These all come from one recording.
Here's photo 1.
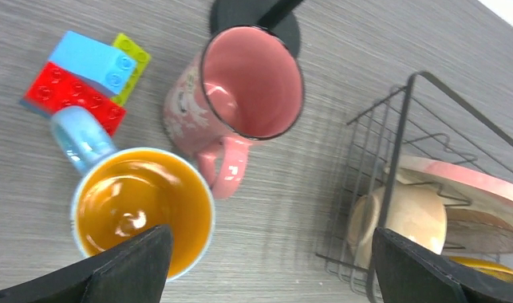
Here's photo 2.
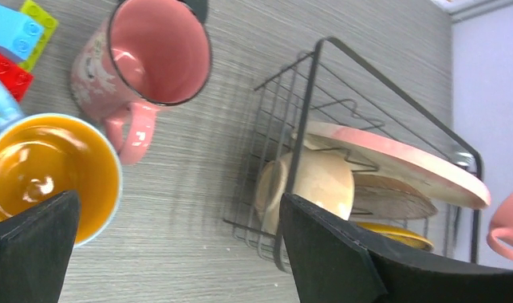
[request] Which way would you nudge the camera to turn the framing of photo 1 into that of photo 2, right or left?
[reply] right
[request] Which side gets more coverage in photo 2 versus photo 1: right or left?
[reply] right
